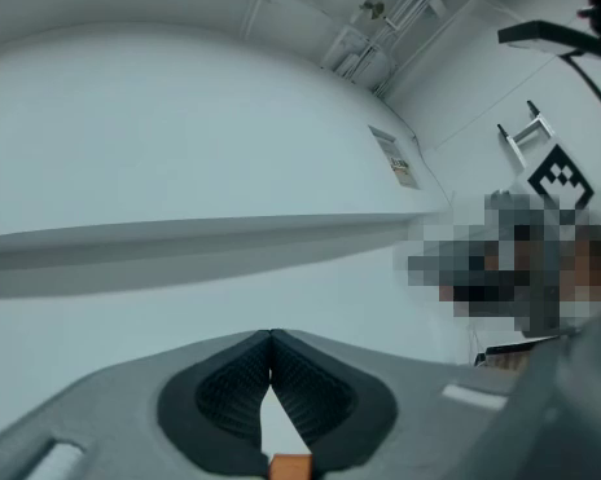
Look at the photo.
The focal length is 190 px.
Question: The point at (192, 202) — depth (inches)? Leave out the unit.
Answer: 18.5

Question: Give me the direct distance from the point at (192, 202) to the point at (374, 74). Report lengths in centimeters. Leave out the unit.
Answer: 228.8

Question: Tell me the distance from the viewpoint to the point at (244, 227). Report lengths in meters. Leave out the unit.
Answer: 0.621

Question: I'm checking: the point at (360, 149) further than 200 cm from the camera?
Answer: no

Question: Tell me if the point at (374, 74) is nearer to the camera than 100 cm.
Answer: no

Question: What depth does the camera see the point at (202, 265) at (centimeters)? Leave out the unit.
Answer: 57.7

